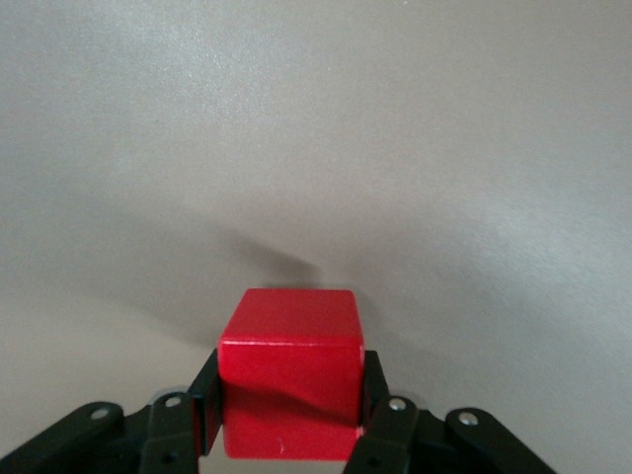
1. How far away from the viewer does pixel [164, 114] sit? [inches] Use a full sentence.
The camera's distance to pixel [164, 114] comes out to 7.1 inches.
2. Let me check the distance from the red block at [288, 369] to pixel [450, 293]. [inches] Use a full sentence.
In the real scene, the red block at [288, 369] and pixel [450, 293] are separated by 4.2 inches, point to point.
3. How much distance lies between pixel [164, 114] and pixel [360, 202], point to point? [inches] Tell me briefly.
Straight-line distance, pixel [164, 114] to pixel [360, 202]: 4.1 inches.
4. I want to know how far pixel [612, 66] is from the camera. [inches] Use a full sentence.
The depth of pixel [612, 66] is 7.0 inches.
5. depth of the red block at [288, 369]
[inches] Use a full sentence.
The red block at [288, 369] is at a depth of 5.0 inches.
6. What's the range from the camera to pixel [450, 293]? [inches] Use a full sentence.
The depth of pixel [450, 293] is 7.8 inches.
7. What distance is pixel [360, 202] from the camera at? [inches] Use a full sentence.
The distance between the lens and pixel [360, 202] is 7.5 inches.
